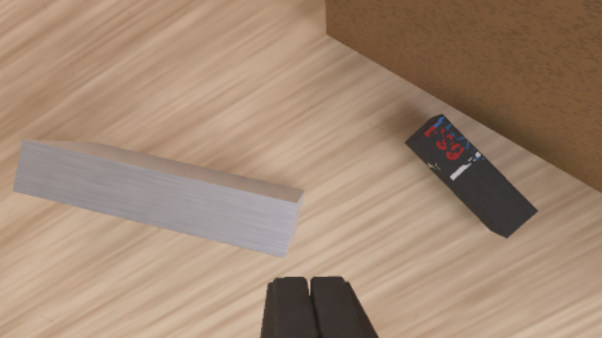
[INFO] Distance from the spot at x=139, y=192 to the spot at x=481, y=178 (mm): 139 mm
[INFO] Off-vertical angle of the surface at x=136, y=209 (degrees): 90°
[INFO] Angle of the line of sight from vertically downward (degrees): 4°
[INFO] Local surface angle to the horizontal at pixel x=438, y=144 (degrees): 0°
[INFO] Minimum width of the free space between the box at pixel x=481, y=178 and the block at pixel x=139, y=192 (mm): 52 mm
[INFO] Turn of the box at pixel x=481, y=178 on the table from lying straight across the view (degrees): 46°
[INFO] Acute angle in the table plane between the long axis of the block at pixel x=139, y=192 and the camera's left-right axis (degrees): 13°
